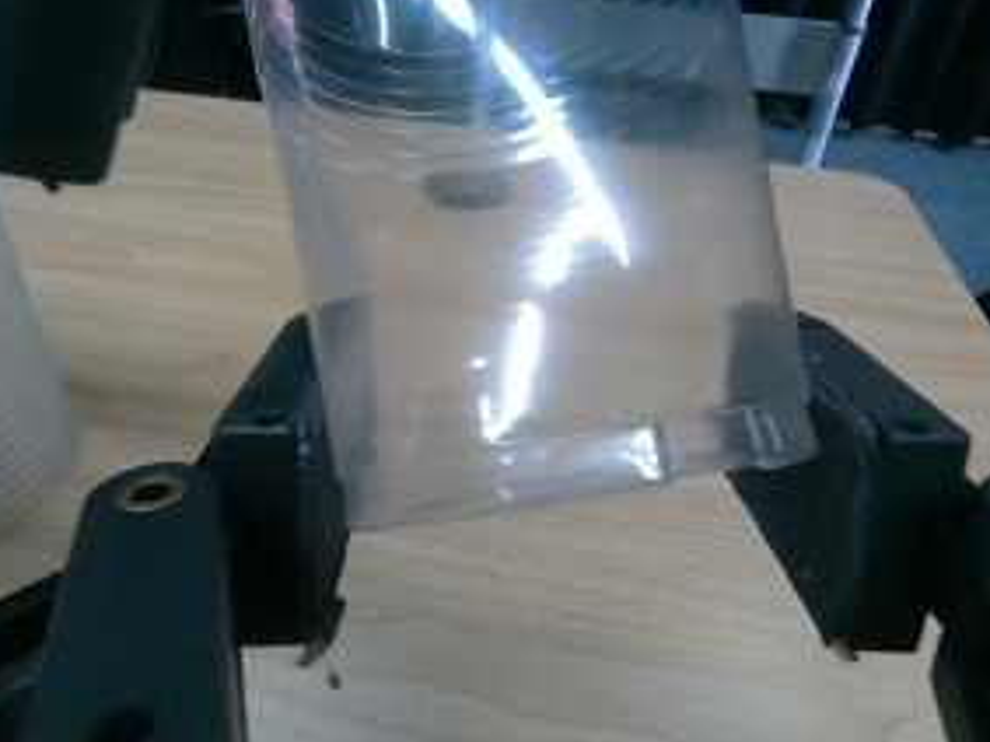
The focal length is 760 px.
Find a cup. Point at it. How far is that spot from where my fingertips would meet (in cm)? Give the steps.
Where the fingertips would meet: pixel (534, 368), depth ≈ 11.2 cm
Cup: pixel (522, 222), depth ≈ 7.4 cm
Ahead = object depth − fingertip depth = 7.4 − 11.2 = -3.8 cm
Right of the fingertips ≈ -0.4 cm
Down from the fingertips ≈ -1.6 cm
Total distance = √(ahead² + right² + down²) = √((-3.8)² + (-0.4)² + (-1.6)²) = 4.1 cm
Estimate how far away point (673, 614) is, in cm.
21.6
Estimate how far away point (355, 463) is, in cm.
7.5
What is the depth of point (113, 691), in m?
0.046
